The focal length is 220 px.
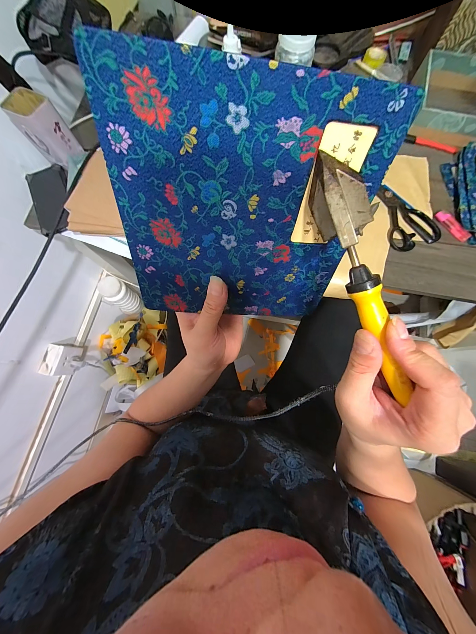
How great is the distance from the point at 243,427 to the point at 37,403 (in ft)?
2.194

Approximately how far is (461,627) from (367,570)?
0.092 metres

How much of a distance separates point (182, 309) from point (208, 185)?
0.121m

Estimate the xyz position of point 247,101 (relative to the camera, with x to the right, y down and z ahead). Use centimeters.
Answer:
(0.5, -11.4, 11.9)

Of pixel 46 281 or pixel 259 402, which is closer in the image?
pixel 259 402

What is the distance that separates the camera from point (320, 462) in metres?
0.416

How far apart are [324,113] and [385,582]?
1.058 feet

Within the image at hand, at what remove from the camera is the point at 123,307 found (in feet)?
2.887

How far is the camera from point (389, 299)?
1.171 metres

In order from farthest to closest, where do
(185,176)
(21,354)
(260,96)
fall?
(21,354)
(185,176)
(260,96)

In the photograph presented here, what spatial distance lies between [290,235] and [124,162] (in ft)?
0.401

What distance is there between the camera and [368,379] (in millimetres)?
161

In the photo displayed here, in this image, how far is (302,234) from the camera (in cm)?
17.8

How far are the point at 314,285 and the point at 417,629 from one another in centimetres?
26.0

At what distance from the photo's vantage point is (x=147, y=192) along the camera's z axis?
15.0 cm

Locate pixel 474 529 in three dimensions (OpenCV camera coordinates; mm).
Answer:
(817, 732, 771)

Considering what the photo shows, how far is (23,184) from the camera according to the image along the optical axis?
0.480 meters

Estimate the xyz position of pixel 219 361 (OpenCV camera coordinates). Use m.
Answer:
(-0.020, 0.050, 0.246)

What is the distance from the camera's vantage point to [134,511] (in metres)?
0.191

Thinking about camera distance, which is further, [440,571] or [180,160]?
[440,571]

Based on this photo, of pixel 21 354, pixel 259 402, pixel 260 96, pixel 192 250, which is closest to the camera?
pixel 260 96

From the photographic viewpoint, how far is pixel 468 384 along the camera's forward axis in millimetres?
1132

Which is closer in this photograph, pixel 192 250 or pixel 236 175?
pixel 236 175
